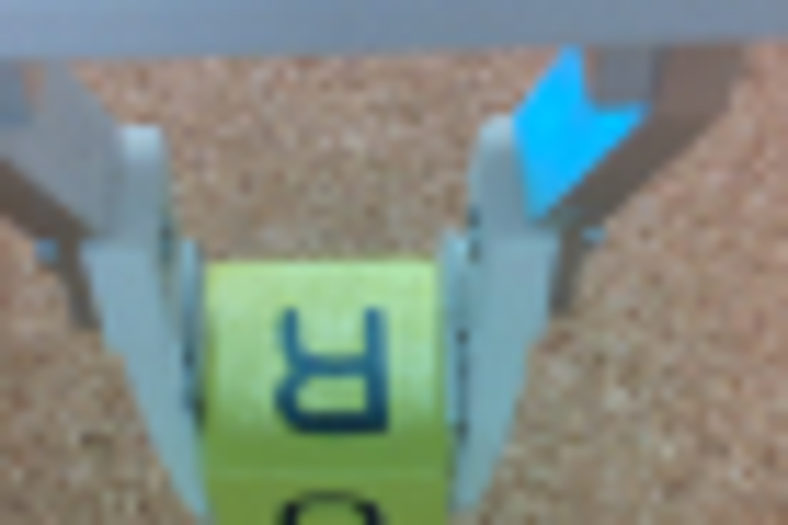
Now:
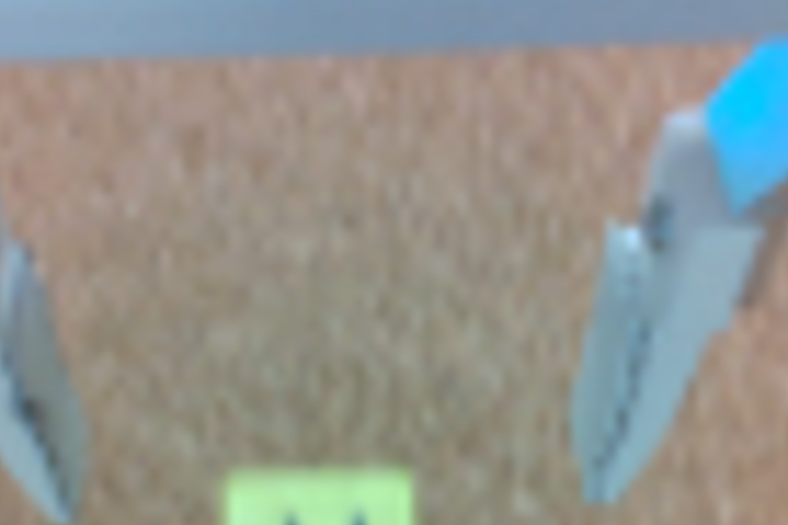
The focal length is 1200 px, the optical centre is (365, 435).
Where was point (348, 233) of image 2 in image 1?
[410, 122]
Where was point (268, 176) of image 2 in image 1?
[319, 64]
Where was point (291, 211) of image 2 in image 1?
[346, 99]
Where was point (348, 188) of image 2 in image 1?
[408, 74]
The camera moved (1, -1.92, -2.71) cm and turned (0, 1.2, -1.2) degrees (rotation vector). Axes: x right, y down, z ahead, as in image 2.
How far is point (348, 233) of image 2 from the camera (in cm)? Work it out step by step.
Same point in image 1: (410, 122)
Lens distortion: small
Corrected for the turn = (410, 122) rotated by (0, -1.2, 1.2) degrees = (391, 123)
Disparity in y = 123 - 233 = -110 px
Pixels from centre = 123 - 435 = -312 px
Depth = (focal length × move down - pixels from centre × move ahead) / disparity = (1200 × (-1.92) - (-312) × (-2.71)) / (-110) = (-2304 - 845.52) / (-110) = -3149.52 / (-110) = 28.6 cm
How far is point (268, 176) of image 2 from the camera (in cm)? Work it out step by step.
Same point in image 1: (319, 64)
Lens distortion: small
Corrected for the turn = (319, 64) rotated by (0, -1.2, 1.2) degrees = (302, 62)
Disparity in y = 62 - 176 = -114 px
Pixels from centre = 62 - 435 = -373 px
Depth = (focal length × move down - pixels from centre × move ahead) / disparity = (1200 × (-1.92) - (-373) × (-2.71)) / (-114) = (-2304 - 1010.83) / (-114) = -3314.83 / (-114) = 29.1 cm
